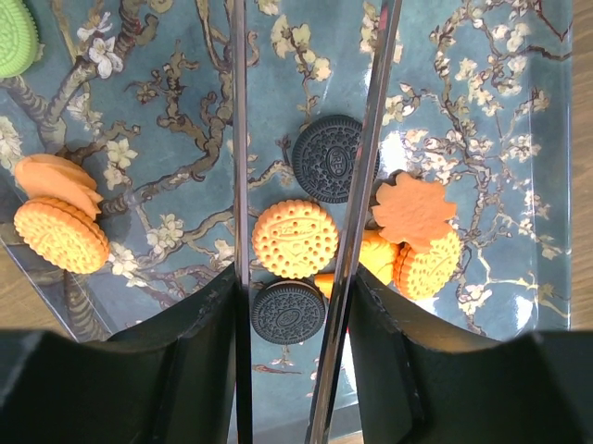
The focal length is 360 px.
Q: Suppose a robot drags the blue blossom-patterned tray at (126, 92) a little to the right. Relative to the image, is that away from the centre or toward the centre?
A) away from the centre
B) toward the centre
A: B
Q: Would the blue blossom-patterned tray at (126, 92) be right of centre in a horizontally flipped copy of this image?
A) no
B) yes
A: B
